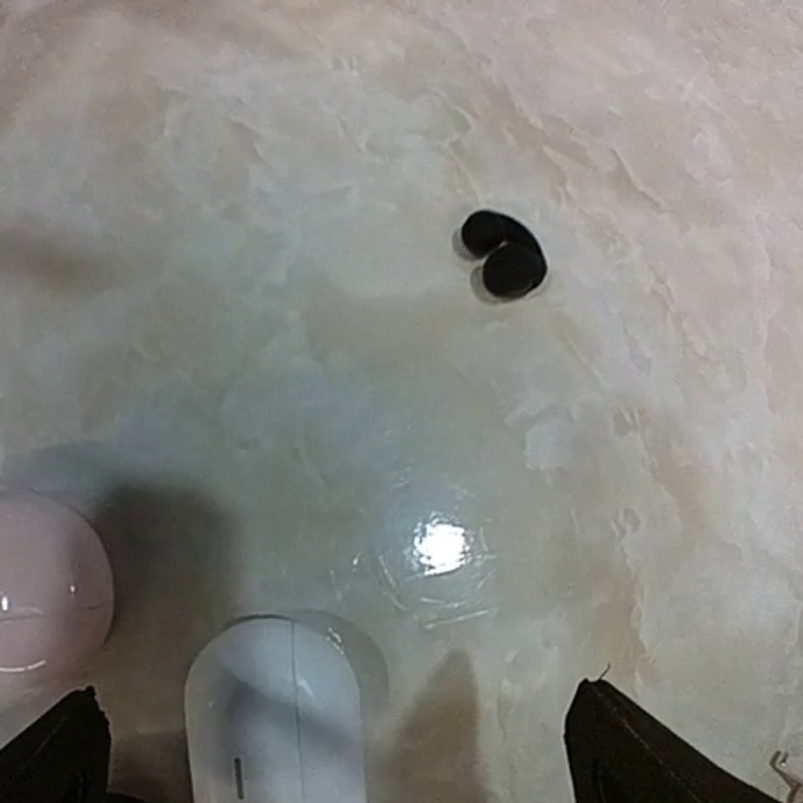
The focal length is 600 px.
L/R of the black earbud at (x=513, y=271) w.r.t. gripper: Right.
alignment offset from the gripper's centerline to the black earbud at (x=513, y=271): Right 5.0 cm / up 5.8 cm.
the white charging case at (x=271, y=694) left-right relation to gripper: Left.
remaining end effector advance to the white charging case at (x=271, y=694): 1.9 cm.
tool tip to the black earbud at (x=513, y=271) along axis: 9.7 cm.
